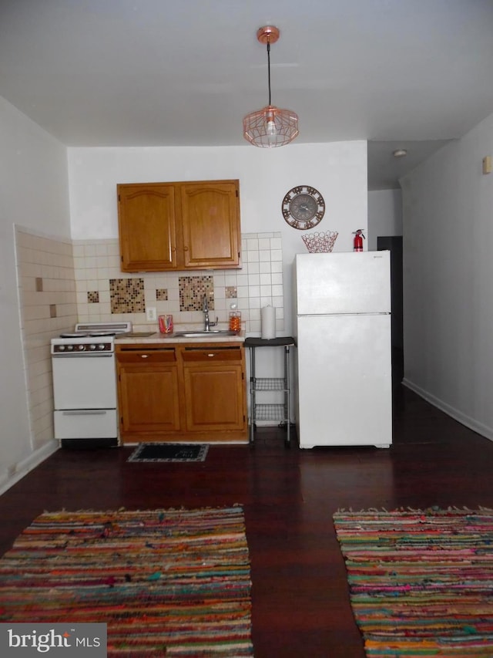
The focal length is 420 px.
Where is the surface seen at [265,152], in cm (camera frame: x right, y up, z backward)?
(17, 159, -375)

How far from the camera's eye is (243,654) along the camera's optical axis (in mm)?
1421

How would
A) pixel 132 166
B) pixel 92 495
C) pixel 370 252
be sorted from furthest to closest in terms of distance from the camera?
pixel 132 166 > pixel 370 252 > pixel 92 495

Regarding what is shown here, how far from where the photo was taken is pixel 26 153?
123 inches

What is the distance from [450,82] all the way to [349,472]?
2.66 meters

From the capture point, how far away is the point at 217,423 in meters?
3.43

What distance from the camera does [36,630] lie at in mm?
1502

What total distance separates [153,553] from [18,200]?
2546 millimetres

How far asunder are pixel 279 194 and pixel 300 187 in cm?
20

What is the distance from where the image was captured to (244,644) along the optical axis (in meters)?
1.46

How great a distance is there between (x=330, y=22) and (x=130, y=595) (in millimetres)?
2776

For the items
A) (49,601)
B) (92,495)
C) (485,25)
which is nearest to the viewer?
(49,601)

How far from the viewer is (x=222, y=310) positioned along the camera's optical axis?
3869 mm

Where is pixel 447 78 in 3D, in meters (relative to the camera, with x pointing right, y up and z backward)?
(1.29, 1.60, -2.66)

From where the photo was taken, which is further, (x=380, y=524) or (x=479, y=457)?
(x=479, y=457)

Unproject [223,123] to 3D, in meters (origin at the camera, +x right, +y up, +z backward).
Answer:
(-0.18, 1.61, -3.26)

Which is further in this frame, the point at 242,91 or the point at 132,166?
the point at 132,166

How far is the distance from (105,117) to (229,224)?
47.7 inches

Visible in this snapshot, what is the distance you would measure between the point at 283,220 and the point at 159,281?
1.27m

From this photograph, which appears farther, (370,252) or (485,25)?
(370,252)

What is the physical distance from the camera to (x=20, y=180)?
9.96 ft

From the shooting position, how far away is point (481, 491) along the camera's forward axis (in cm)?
251

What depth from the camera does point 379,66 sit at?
2.50 metres
